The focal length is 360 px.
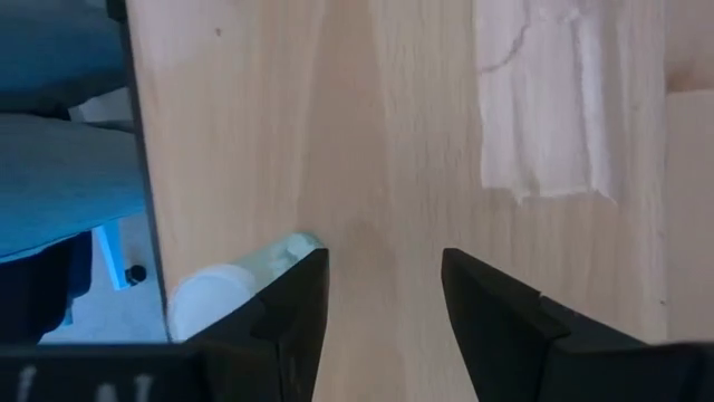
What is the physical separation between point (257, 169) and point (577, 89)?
11.8cm

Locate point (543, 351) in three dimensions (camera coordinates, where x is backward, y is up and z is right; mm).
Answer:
(-62, -26, 33)

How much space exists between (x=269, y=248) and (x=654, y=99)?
0.142 meters

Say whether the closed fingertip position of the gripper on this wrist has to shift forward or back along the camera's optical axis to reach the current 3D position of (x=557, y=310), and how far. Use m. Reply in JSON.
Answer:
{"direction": "back", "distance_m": 0.043}

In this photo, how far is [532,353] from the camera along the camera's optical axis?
65 millimetres

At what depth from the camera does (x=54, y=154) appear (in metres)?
0.506

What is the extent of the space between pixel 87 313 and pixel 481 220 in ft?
5.125

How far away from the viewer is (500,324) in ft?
0.250

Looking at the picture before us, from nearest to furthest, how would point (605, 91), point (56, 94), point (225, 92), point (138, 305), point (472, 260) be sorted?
point (472, 260) → point (605, 91) → point (225, 92) → point (56, 94) → point (138, 305)

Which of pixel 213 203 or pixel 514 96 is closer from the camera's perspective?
pixel 514 96

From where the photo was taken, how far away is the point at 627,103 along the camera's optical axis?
116mm

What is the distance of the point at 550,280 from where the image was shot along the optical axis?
12.7cm

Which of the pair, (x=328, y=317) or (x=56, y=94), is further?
(x=56, y=94)

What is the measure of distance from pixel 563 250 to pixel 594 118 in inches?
1.78

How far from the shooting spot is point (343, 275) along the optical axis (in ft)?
0.468

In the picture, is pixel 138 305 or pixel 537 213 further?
pixel 138 305

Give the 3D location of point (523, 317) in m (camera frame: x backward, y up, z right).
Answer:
(-0.067, -0.022, 0.032)

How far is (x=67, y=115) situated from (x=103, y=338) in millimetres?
1037

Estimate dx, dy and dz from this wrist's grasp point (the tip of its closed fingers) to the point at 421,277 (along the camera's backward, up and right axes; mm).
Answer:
(-27, -11, 15)

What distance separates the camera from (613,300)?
0.123 m

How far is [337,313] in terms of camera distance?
0.145 meters

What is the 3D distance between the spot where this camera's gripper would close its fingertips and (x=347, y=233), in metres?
0.034

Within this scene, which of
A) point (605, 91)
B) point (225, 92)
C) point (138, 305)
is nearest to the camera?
point (605, 91)

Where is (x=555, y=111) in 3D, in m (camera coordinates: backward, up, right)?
(-0.121, 0.029, 0.067)

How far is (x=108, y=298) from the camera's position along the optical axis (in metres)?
1.248

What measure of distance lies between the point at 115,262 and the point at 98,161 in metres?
0.636

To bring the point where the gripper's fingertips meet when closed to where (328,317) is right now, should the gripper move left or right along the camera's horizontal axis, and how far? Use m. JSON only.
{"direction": "left", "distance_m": 0.021}
